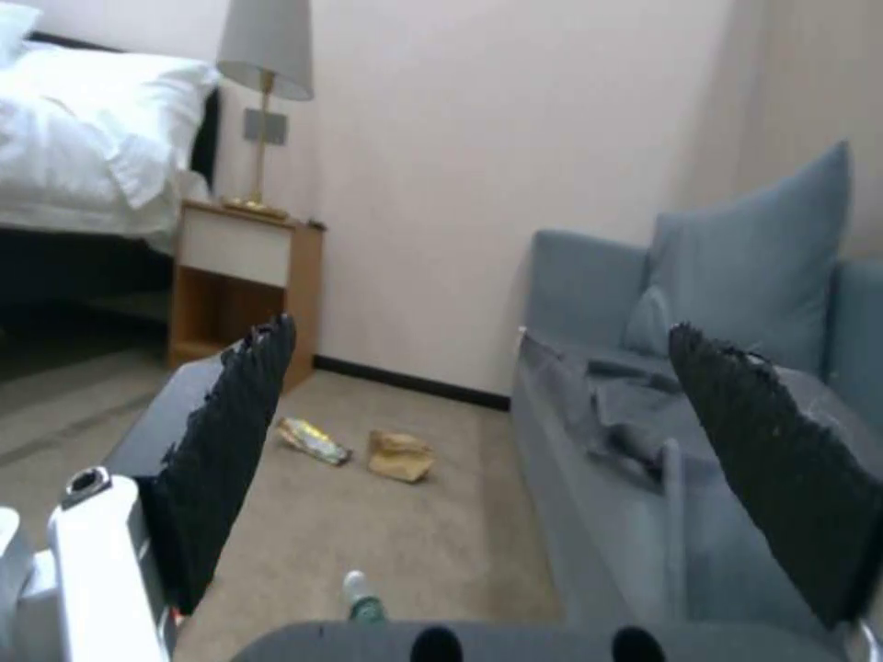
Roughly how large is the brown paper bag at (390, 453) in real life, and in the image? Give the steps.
True size ≈ 16.7 cm
Opposite edges: (368, 448), (431, 464)
Apparent size = √((431 − 368)² + (464 − 448)²) = 65 px
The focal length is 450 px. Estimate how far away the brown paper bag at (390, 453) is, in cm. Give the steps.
Distance = focal length × true size ÷ apparent size = 450 × 16.7 ÷ 65 = 115.6 cm
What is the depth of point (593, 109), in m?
1.77
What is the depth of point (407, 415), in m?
1.60
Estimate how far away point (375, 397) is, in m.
1.71
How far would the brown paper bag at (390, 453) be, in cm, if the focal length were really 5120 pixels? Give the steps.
Distance = focal length × true size ÷ apparent size = 5120 × 16.7 ÷ 65 = 1315.4 cm
